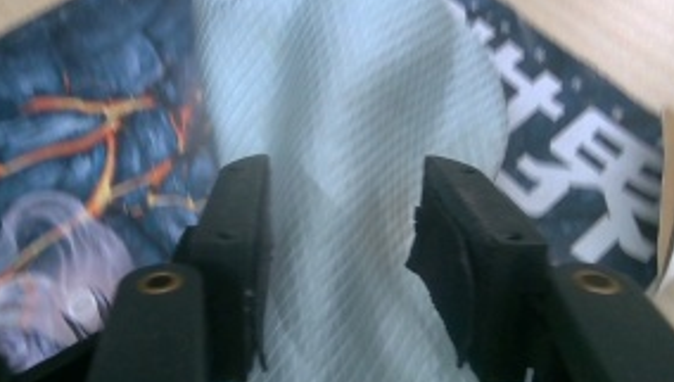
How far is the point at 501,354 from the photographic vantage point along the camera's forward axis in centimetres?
7.4

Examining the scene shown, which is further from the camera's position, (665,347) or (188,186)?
(188,186)

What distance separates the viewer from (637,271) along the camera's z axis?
0.139m

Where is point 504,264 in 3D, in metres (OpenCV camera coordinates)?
(0.022, 0.010, 0.072)

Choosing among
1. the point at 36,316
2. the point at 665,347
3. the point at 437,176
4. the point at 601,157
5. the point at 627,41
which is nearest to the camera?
the point at 665,347

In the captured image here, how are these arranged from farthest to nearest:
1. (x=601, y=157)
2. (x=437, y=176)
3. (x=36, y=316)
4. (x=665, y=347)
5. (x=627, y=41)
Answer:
(x=627, y=41)
(x=601, y=157)
(x=36, y=316)
(x=437, y=176)
(x=665, y=347)

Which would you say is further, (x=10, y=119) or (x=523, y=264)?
(x=10, y=119)

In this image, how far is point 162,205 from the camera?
140 millimetres

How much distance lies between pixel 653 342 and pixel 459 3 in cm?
13.8

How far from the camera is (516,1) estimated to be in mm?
188

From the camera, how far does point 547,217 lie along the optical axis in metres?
0.144

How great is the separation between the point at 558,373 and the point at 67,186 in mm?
128

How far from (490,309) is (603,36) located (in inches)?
5.93

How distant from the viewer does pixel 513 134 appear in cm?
15.3

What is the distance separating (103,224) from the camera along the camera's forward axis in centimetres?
13.6

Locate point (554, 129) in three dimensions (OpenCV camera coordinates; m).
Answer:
(0.063, -0.018, 0.154)

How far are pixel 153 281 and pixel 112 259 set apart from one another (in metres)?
0.076

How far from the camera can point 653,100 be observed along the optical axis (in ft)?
0.576

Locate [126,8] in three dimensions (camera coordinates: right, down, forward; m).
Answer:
(-0.070, -0.061, 0.163)

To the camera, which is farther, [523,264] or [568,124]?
[568,124]

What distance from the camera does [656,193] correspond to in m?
0.147

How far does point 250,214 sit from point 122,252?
2.86 inches

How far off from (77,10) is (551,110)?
0.154 metres
